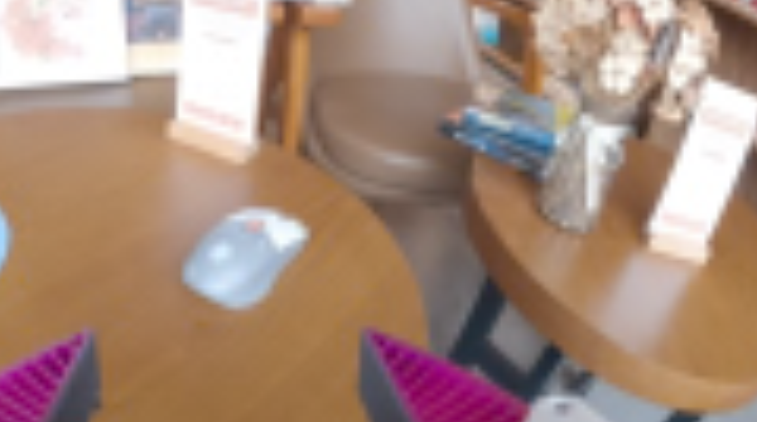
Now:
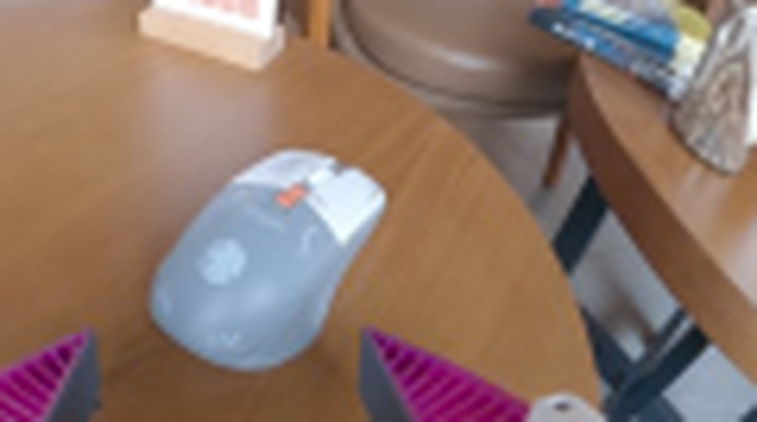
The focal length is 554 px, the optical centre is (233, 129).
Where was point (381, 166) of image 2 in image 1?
[311, 218]
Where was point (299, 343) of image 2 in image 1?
[256, 298]
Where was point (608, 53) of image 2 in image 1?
[495, 152]
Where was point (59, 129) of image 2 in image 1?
[122, 192]
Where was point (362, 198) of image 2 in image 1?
[293, 232]
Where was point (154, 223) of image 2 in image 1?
[181, 243]
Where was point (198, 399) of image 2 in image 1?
[204, 320]
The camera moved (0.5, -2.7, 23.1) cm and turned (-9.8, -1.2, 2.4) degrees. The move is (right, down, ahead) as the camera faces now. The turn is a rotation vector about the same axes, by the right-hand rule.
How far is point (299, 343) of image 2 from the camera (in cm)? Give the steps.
Match in image 1: (256, 298)
Lens distortion: too large to triangulate
Depth by eye ≈ 20.8 cm
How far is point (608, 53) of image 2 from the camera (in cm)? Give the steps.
Match in image 1: (495, 152)
Lens distortion: too large to triangulate
Depth by eye ≈ 42.9 cm
